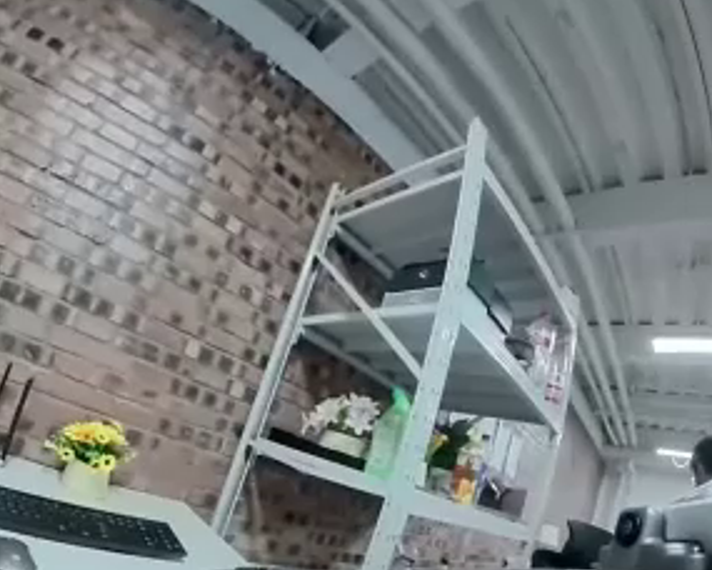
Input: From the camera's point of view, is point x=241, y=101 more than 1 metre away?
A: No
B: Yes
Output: B: Yes
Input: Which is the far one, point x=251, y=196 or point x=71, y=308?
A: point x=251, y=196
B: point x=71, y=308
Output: A: point x=251, y=196
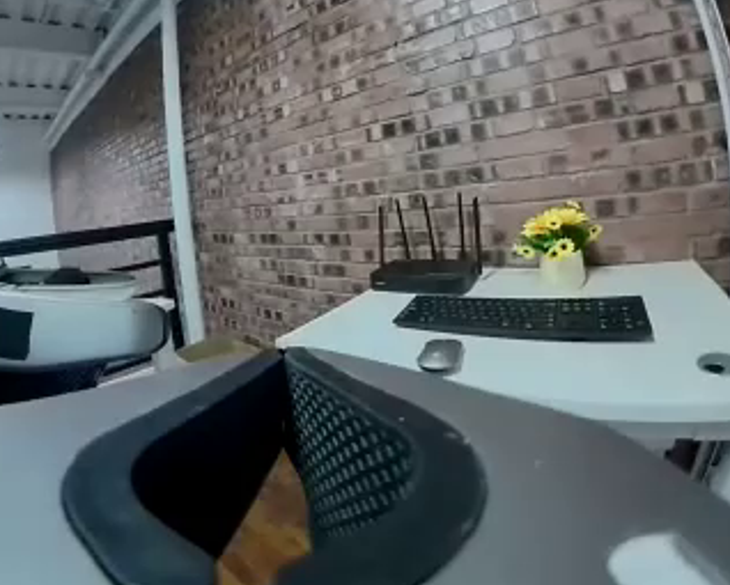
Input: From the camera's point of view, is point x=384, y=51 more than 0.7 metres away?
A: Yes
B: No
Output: A: Yes
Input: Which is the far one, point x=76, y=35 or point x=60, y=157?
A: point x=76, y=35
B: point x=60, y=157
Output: B: point x=60, y=157
